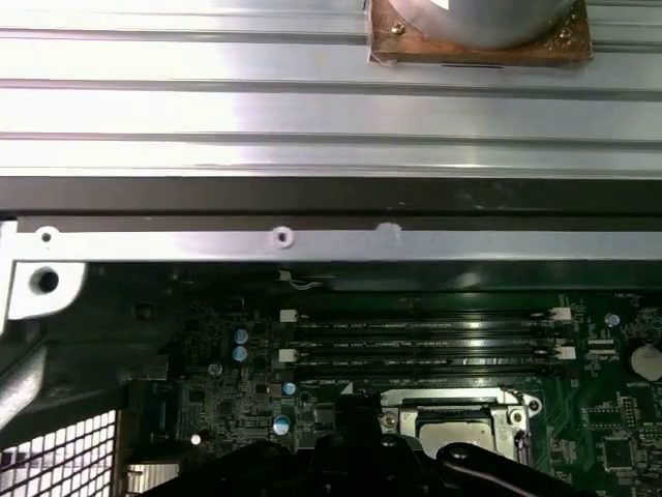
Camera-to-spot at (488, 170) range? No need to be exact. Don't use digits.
twenty-eight centimetres
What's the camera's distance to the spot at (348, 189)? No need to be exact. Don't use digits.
nine centimetres
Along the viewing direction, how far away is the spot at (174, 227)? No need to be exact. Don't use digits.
nine centimetres
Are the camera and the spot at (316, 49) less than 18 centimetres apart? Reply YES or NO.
NO
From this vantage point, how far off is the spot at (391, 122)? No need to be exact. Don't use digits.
twenty-eight centimetres
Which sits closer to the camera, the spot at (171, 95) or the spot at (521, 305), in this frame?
the spot at (521, 305)
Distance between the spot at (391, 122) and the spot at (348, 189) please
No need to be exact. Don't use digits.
twenty-one centimetres
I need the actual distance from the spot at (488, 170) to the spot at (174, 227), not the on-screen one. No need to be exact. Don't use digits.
twenty-four centimetres
